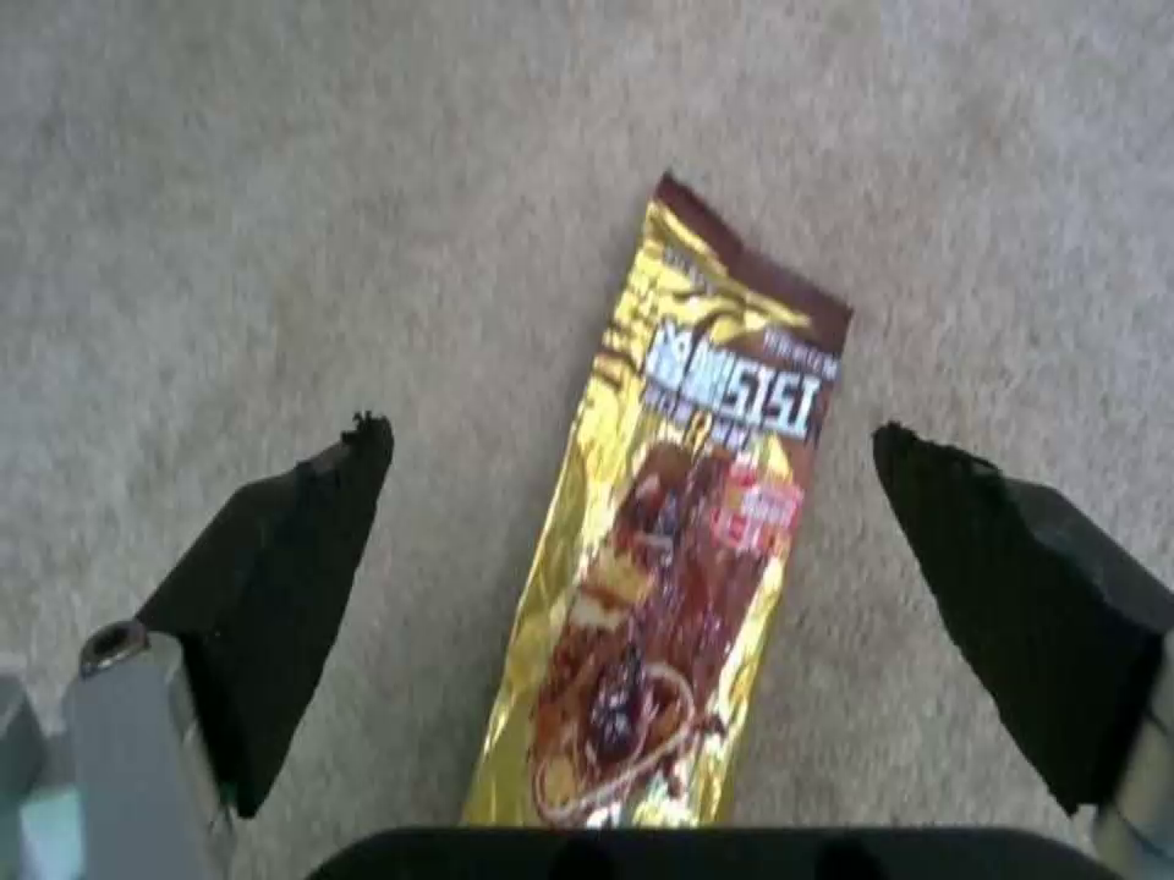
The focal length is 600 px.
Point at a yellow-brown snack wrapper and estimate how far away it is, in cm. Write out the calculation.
Position in the image: (654, 584)
Edge pixels: (554, 495), (785, 560)
Size in pixels = sqrt((785 - 554)**2 + (560 - 495)**2) = 240 px
True size ~ 7.1 cm
Depth = focal length * true size / size in pixels = 600 * 7.1 / 240 = 17.8 cm
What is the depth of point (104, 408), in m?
0.165
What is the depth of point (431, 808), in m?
0.154
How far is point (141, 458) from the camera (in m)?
0.163
